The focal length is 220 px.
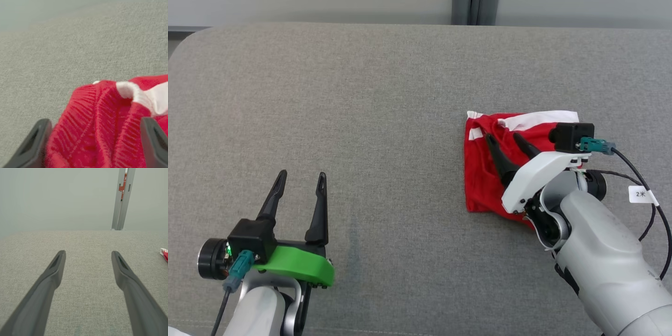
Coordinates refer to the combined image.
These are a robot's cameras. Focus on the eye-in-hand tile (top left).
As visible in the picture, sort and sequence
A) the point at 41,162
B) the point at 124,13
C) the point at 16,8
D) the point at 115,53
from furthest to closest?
the point at 16,8 > the point at 124,13 > the point at 115,53 > the point at 41,162

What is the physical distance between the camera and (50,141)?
10.3cm

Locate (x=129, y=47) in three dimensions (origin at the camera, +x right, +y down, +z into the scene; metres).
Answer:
(0.045, -0.035, 0.227)

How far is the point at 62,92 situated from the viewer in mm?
228

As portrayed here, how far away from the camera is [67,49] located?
0.913ft

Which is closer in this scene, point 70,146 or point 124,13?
point 70,146

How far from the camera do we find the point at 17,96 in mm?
261

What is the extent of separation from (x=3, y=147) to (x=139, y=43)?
16.8cm

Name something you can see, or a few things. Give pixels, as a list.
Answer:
- ribbed waistband (88,158)

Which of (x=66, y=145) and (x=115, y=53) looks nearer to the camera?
(x=66, y=145)

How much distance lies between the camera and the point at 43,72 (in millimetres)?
269

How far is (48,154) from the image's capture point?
0.320 ft

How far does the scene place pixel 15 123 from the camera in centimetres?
23.0

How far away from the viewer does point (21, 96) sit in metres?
0.257

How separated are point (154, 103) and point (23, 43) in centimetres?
27.4

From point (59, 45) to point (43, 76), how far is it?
0.057m

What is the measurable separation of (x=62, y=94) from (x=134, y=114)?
0.112 meters

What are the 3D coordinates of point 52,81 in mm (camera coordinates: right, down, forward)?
(-35, -3, 248)
